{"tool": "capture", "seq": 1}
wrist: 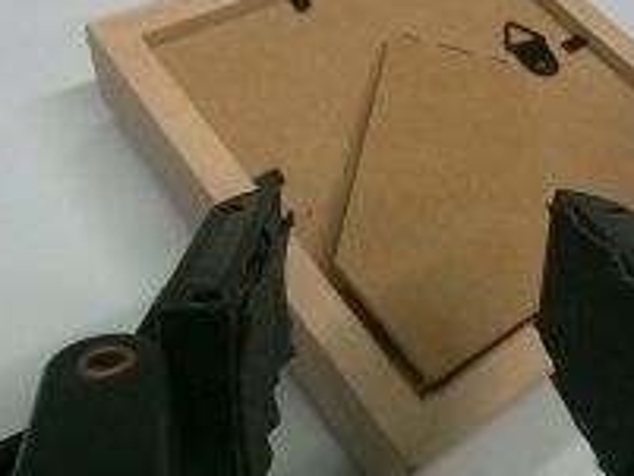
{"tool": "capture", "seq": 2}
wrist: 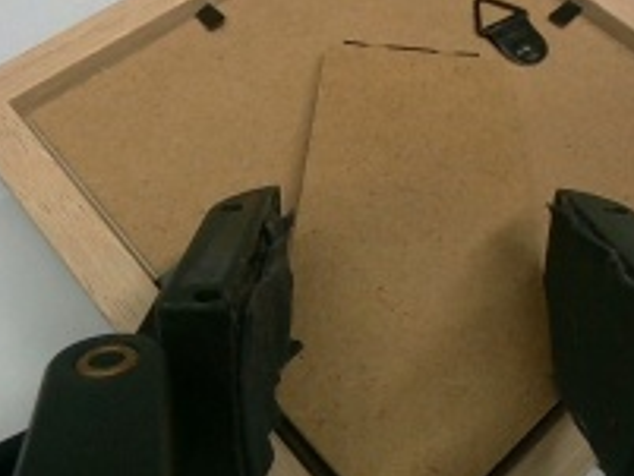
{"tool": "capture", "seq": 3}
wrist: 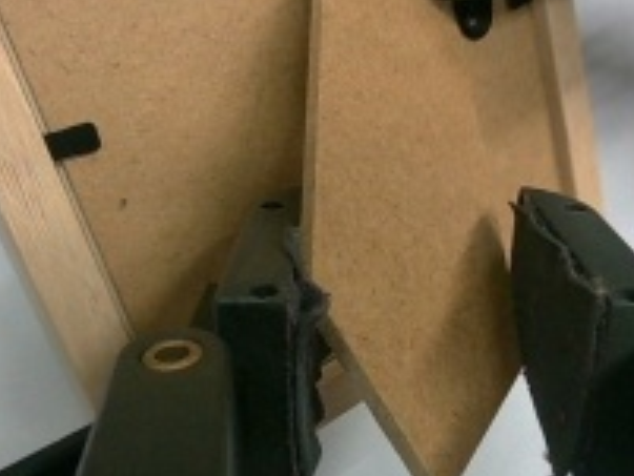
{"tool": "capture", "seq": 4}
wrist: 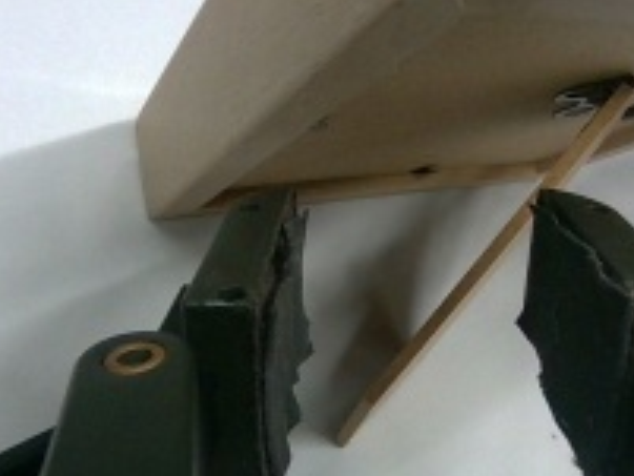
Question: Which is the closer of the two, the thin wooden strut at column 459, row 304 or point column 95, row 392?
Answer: point column 95, row 392

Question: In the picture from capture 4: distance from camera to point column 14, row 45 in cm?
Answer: 17.7

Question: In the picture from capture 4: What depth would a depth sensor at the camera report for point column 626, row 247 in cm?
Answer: 8.3

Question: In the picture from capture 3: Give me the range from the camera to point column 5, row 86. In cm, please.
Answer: 8.3

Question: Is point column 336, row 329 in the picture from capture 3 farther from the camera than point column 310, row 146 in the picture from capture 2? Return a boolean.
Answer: false

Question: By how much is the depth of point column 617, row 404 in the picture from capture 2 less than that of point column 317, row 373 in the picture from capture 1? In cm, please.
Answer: 6.0

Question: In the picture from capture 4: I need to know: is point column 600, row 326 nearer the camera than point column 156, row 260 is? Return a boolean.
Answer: true

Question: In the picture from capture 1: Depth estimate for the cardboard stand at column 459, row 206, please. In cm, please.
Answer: 14.3

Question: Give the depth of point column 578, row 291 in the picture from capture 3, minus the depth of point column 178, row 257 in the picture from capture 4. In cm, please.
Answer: -8.6

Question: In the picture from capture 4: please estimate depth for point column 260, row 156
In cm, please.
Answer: 9.5

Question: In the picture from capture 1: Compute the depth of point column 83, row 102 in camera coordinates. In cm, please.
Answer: 18.6

